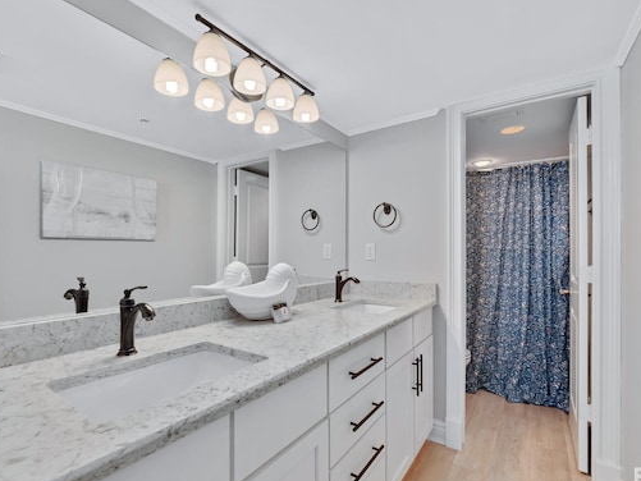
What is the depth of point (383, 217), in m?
2.36
